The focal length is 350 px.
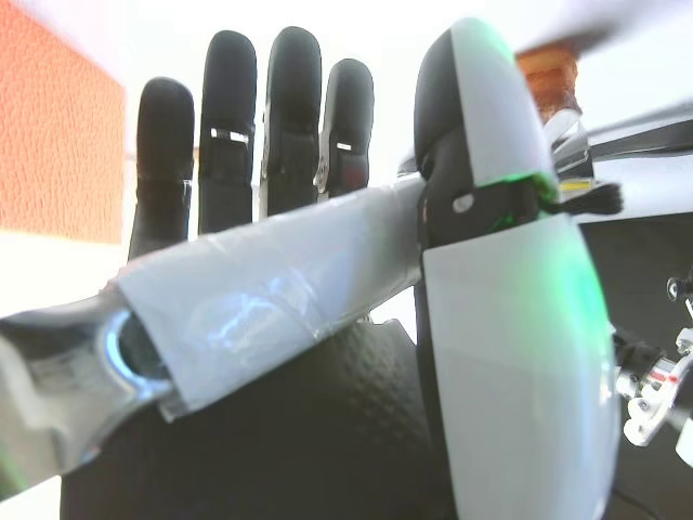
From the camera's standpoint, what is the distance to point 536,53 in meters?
0.174

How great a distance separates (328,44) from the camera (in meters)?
0.177

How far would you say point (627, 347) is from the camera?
285 millimetres

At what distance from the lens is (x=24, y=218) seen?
0.507 ft

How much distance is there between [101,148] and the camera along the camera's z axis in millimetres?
201

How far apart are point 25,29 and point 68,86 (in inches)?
1.16

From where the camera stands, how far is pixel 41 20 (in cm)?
15.4

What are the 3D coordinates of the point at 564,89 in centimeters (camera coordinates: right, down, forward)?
(11.1, -9.7, 17.0)

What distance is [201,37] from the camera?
173 millimetres

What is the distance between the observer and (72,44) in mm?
173

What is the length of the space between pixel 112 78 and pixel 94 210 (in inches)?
3.34

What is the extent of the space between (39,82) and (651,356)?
449 millimetres

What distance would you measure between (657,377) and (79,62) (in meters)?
0.450

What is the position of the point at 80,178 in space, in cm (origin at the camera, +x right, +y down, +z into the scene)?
(-15.0, -5.6, 18.6)

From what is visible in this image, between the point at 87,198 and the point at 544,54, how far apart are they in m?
0.262

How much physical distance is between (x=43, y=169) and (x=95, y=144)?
0.134 ft

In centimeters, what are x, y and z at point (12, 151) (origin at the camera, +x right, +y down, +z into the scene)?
(-15.4, -5.9, 14.8)

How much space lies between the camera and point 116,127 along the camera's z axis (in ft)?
0.699
